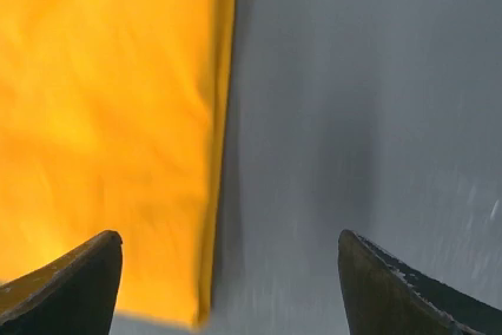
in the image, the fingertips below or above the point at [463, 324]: above
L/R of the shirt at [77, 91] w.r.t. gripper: left
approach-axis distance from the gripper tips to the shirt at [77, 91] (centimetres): 9.4
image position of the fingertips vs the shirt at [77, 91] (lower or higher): lower
